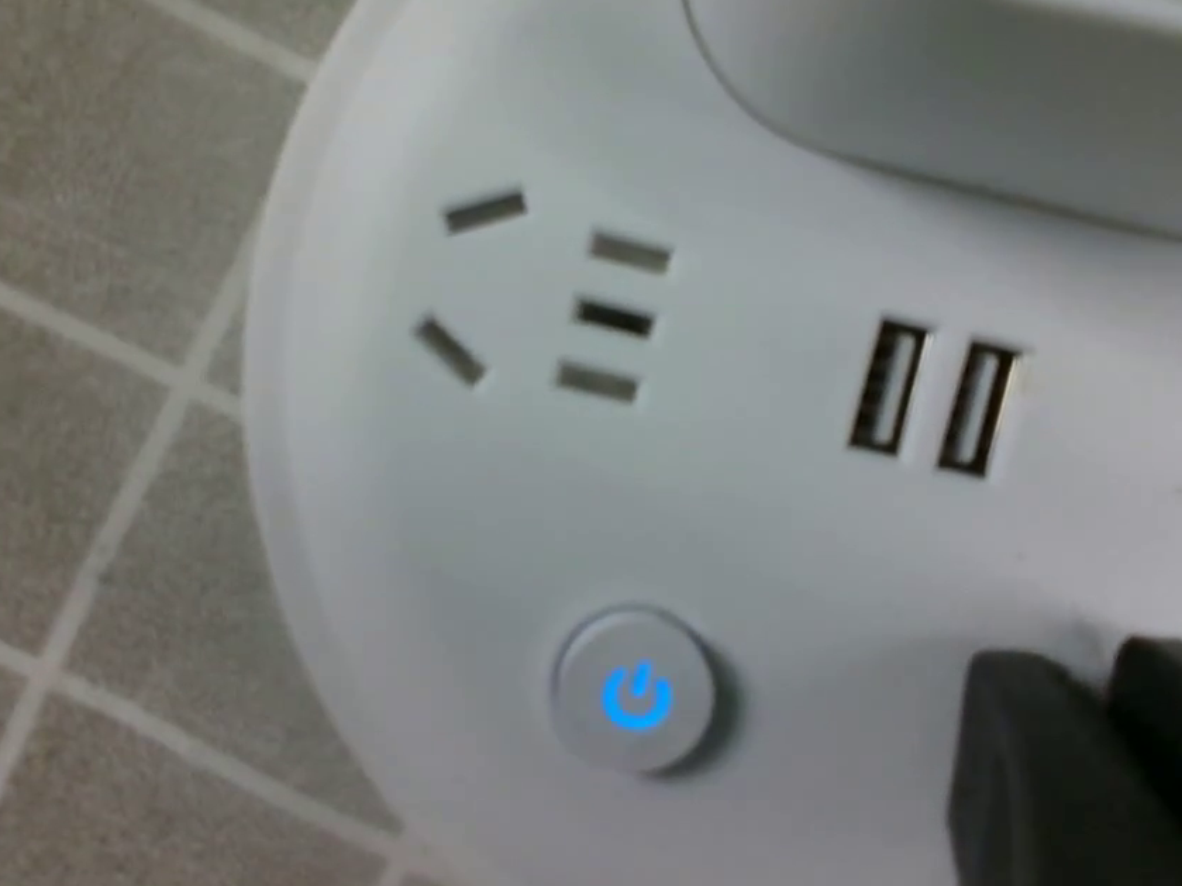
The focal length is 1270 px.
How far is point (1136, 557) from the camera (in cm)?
12.1
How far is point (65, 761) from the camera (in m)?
0.146
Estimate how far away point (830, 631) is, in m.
0.121
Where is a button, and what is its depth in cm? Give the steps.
Location: (636, 681)
Edges: (615, 769), (653, 610)
Size in the image = sqrt((653 - 615)^2 + (769 - 610)^2) = 163 px
Actual size ≈ 1.5 cm
Depth = focal length * actual size / size in the image = 1270 * 1.5 / 163 = 11.7 cm
